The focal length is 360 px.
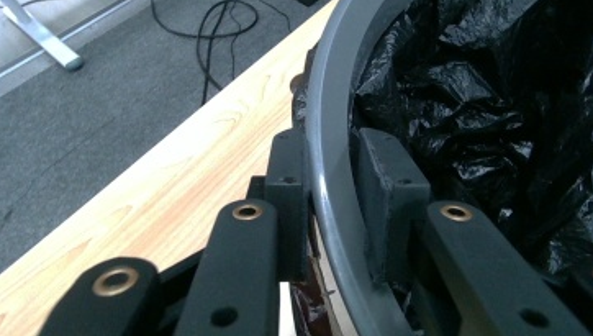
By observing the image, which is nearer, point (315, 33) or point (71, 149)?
point (315, 33)

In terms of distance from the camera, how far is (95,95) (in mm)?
1321

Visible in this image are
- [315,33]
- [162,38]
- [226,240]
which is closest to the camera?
[226,240]

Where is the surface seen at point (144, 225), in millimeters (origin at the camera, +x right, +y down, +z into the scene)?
(-160, 61, 381)

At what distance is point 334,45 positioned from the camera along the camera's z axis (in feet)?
0.374

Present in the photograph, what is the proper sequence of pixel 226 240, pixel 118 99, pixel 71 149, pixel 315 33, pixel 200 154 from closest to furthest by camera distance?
pixel 226 240, pixel 200 154, pixel 315 33, pixel 71 149, pixel 118 99

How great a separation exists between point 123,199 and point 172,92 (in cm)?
100.7

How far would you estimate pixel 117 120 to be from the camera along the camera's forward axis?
126.0 centimetres

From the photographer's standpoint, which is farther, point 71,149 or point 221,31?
point 221,31

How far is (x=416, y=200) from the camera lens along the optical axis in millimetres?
77

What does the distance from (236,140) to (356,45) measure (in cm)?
32.8

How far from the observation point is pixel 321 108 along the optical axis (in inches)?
4.05

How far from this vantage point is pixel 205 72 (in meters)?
1.365

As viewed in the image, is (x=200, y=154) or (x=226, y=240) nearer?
(x=226, y=240)

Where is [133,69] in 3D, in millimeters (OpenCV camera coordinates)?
(-627, -379, 1384)

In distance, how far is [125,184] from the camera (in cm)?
40.7

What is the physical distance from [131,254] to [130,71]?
47.31 inches

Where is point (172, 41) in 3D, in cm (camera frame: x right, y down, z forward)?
(-50.2, -51.4, 145.7)

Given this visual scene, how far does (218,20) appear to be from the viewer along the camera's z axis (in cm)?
151.9

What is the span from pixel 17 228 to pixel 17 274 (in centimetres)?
89.3

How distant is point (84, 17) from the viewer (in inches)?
61.24

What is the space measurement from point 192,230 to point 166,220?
32 mm
